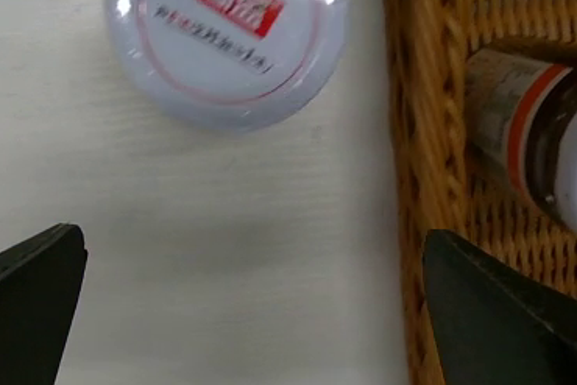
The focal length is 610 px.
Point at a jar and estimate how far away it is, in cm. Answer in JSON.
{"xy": [226, 3], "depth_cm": 15.1}
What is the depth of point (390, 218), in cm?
27.9
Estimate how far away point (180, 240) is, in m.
0.268
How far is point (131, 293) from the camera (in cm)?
27.2
